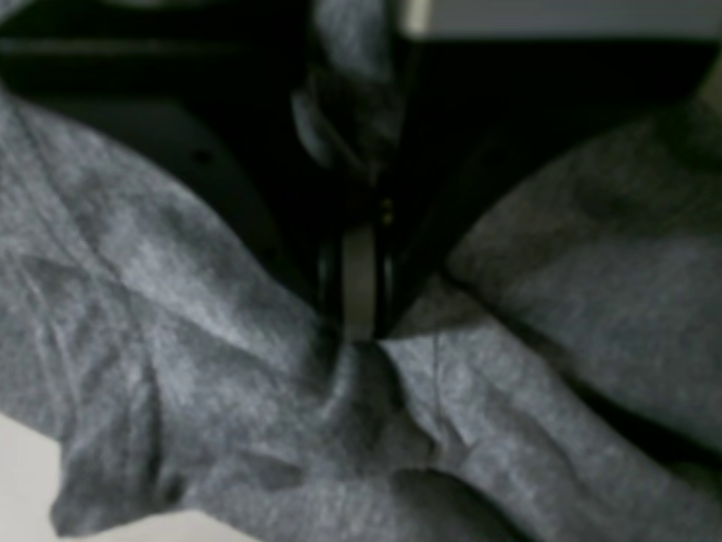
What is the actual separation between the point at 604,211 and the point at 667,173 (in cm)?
1.9

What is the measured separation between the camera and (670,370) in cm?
11.4

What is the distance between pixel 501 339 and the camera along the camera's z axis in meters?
0.110

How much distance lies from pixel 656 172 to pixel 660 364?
0.172 ft

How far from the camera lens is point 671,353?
114 mm

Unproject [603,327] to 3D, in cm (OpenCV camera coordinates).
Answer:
(6.7, 1.5, 11.4)

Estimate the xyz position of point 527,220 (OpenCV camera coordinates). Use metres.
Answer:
(0.045, -0.014, 0.112)

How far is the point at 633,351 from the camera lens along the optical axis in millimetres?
114

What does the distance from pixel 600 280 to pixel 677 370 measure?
0.032 meters

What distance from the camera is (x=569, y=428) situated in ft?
0.361

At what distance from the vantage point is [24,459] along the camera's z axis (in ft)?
0.360

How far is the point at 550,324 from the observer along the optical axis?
0.116 metres

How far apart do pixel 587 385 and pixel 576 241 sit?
0.041 m

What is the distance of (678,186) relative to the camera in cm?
11.5

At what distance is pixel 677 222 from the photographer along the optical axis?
0.115 m

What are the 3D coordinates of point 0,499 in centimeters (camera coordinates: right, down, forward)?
(-10.2, 6.4, 11.0)
